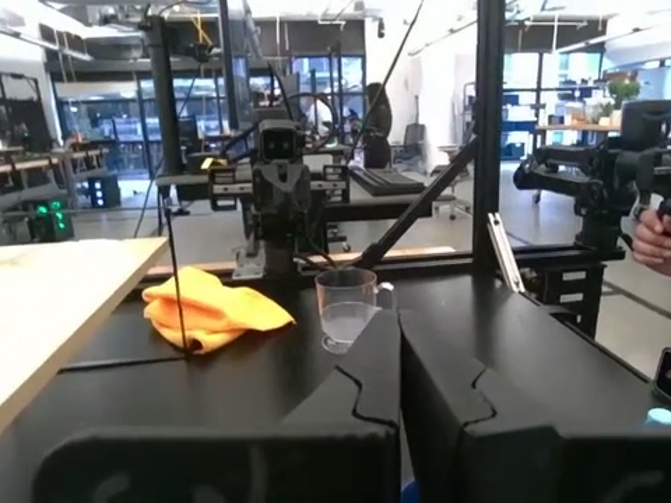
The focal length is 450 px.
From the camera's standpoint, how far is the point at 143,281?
807 millimetres

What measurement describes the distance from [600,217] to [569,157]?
0.490 feet

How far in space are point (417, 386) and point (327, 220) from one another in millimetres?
1155

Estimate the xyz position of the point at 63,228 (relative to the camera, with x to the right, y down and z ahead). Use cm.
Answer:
(-262.4, -22.2, 446.9)

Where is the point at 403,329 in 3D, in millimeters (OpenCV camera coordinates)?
(14, 16, 93)

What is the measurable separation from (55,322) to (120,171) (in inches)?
205.13

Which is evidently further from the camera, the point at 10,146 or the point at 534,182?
the point at 10,146

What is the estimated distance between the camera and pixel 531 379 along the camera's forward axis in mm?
456

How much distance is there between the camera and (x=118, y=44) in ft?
15.94

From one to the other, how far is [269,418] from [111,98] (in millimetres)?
5238

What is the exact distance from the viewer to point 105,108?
481.8cm

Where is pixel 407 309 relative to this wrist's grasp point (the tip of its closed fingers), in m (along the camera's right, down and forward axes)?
(0.090, 0.064, 0.545)

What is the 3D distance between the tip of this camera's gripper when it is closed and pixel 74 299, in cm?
30.3

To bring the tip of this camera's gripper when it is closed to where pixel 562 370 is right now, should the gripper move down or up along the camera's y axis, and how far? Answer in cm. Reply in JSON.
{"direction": "down", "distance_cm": 10.7}

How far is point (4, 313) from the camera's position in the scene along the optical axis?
0.31 meters

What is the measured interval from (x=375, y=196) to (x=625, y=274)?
2.99m

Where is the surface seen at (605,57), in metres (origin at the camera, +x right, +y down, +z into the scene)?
(2.990, -2.141, 4.845)

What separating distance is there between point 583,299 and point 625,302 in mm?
2508

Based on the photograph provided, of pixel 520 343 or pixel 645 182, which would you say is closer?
pixel 520 343

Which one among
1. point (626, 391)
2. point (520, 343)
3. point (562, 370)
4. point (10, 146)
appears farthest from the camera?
point (10, 146)

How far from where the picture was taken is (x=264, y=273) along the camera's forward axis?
789 mm

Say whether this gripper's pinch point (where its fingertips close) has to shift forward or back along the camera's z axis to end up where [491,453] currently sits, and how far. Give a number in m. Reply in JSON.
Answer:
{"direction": "back", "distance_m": 0.058}

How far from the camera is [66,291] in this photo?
352 mm

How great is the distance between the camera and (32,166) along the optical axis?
14.092 feet

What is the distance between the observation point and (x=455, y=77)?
14.784ft

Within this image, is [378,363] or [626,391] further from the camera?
[626,391]

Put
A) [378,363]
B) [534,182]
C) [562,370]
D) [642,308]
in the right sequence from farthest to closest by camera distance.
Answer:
1. [642,308]
2. [534,182]
3. [562,370]
4. [378,363]
